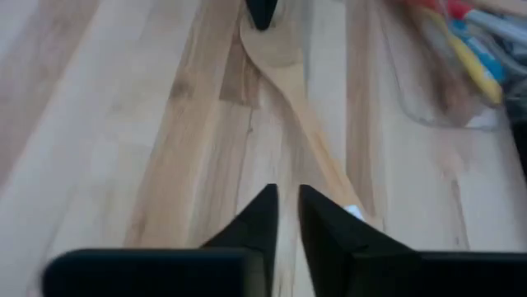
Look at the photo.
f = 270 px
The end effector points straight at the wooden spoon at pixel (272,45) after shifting 0.2 centimetres left and 5.9 centimetres up.
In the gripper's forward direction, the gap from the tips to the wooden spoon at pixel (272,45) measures 21.8 centimetres.
